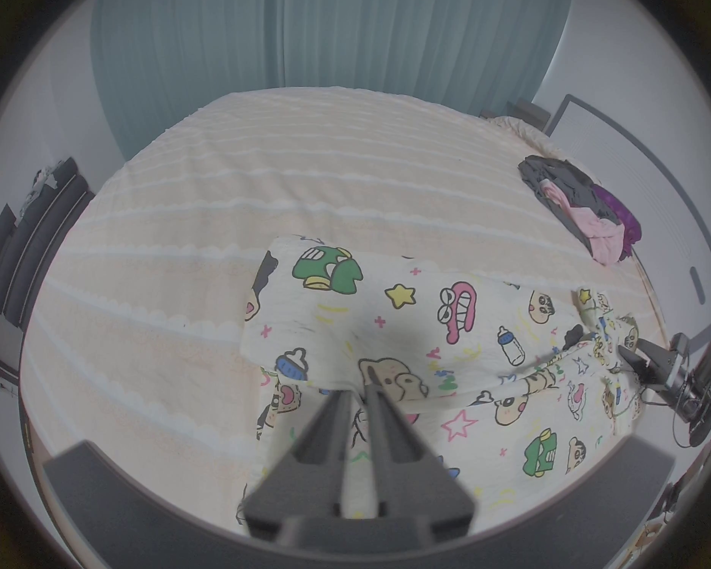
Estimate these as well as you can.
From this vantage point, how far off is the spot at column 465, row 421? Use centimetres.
10.4 centimetres
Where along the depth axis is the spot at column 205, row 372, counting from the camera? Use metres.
0.120 metres
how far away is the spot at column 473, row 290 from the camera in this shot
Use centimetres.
15.4 centimetres
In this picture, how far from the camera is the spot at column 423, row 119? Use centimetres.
49.8 centimetres
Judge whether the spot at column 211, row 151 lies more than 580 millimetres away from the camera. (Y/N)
N
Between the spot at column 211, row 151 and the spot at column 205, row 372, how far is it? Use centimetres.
40.8 centimetres
